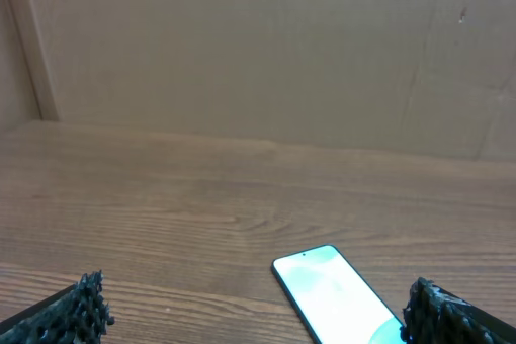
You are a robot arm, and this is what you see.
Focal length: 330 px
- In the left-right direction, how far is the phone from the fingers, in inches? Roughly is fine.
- Should be 3 inches right.
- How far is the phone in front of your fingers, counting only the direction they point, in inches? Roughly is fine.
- 5 inches from the fingertips.
